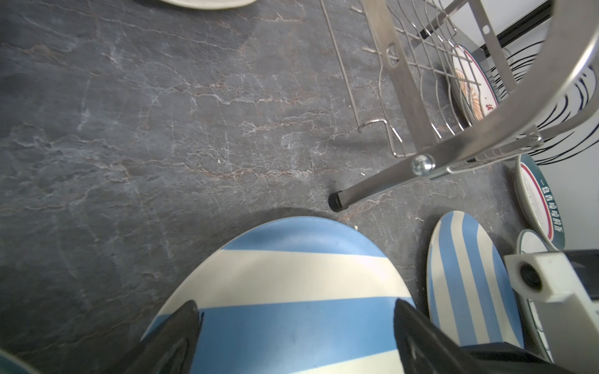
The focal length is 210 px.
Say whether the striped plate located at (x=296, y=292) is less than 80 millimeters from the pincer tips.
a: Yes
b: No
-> a
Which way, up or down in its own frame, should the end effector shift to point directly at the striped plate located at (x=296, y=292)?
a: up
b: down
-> b
